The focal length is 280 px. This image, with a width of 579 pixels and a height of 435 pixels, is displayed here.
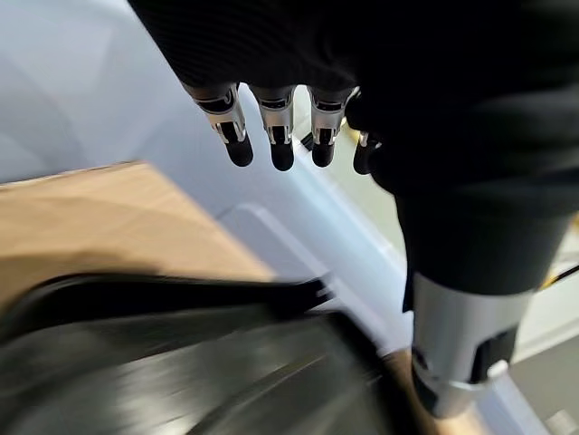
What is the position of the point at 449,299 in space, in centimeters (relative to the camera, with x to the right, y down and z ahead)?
(3.7, 1.6, 6.8)

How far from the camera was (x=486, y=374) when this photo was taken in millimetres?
74

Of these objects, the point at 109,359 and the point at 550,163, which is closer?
the point at 550,163

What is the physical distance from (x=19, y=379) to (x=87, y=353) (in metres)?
0.020

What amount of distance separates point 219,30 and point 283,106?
91mm

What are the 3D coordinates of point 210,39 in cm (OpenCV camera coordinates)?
(-2.0, -4.7, 6.8)

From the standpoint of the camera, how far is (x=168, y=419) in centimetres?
10.6

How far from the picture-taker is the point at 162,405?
0.356 ft

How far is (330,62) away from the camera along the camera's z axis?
0.061m

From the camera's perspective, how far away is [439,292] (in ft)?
0.225

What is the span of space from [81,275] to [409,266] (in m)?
0.147

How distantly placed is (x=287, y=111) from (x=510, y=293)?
13.8 centimetres

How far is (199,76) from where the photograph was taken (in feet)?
0.266

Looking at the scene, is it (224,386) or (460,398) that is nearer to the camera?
(460,398)

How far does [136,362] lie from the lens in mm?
115

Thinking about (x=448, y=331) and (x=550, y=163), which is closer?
(x=550, y=163)

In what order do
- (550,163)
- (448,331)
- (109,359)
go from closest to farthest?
1. (550,163)
2. (448,331)
3. (109,359)

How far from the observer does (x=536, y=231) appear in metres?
0.053

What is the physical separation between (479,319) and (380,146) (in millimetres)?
46

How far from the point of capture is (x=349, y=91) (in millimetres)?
133

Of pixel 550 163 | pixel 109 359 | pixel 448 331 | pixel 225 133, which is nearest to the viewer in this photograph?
pixel 550 163

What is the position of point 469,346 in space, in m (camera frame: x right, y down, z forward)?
(0.043, 0.028, 0.071)

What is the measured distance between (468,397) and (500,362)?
0.015 m
